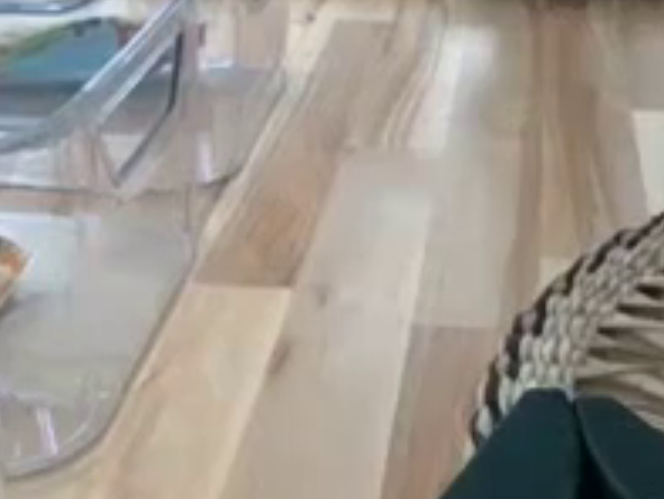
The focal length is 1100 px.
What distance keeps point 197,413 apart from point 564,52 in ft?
1.131

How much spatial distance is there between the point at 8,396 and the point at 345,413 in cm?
9.9

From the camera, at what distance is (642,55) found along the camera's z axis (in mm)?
587

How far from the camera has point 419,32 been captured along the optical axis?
62.4cm

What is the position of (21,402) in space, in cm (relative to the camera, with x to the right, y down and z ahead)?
(-9.0, 4.5, 33.7)

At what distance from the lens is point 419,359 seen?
0.357 m

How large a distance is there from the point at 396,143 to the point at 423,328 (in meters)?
0.148

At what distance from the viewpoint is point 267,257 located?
41.7 cm

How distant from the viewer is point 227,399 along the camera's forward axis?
13.57 inches

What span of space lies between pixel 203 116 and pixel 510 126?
14.9 cm

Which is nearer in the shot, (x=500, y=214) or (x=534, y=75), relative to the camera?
(x=500, y=214)

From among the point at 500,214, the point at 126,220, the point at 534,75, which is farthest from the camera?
the point at 534,75

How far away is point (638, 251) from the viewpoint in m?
0.389

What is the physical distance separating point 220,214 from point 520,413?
1.172ft

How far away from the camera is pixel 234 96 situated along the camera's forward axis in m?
0.500

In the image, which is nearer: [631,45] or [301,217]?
[301,217]

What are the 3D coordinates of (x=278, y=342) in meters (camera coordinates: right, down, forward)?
(-0.016, 0.031, 0.369)

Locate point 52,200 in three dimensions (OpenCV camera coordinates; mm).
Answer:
(-74, -13, 309)

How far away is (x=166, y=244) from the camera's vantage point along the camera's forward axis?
396 mm

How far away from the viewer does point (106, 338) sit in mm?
355

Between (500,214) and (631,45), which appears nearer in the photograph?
(500,214)

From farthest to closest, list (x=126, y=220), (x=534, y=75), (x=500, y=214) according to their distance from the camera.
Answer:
1. (x=534, y=75)
2. (x=500, y=214)
3. (x=126, y=220)

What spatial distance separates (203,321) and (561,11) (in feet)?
1.216
